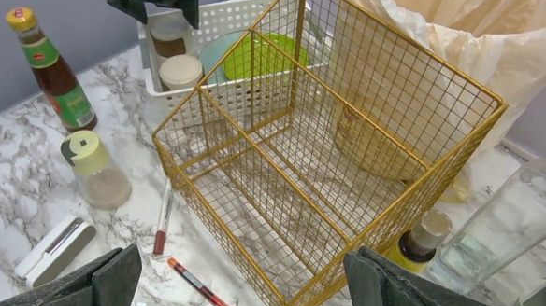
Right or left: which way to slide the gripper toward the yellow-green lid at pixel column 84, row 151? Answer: Left.
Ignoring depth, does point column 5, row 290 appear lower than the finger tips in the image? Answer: Yes.
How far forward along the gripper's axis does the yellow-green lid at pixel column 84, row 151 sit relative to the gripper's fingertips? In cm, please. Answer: Around 25.5 centimeters.
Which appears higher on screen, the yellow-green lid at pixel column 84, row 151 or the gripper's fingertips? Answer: The yellow-green lid at pixel column 84, row 151.
